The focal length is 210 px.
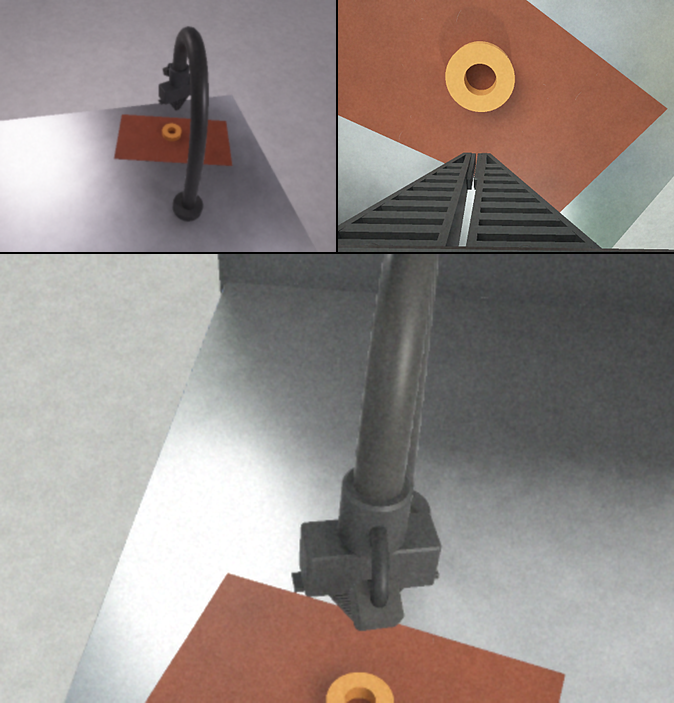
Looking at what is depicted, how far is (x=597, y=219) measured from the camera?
13.47 inches

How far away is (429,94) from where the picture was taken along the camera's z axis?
230mm

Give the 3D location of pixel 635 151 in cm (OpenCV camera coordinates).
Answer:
(17.0, 3.3, 28.5)

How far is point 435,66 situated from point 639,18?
20.9 centimetres

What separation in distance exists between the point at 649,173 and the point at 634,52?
177 millimetres

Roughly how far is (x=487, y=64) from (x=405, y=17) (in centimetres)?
8.9

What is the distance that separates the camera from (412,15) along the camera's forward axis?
195 mm

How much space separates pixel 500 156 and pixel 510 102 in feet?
0.25

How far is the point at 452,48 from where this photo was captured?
0.691ft

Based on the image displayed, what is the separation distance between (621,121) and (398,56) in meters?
0.26

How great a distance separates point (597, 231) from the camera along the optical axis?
1.167 ft

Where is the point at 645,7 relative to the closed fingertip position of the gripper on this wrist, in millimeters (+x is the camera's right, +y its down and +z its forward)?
(149, -130, 96)

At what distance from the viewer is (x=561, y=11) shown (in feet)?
0.67

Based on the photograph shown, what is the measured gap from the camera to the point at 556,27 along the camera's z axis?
0.21 metres

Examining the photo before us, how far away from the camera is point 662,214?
62.39 inches

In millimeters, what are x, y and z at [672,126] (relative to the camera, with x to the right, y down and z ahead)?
(207, 0, 271)

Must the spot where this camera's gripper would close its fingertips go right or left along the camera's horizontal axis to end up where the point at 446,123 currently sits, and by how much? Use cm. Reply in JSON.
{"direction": "left", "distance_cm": 5.6}

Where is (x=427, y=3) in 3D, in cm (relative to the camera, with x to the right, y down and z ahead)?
(-7.2, -11.3, 19.2)

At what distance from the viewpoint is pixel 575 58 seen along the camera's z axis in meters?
0.22

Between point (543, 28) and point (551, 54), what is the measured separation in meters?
0.03
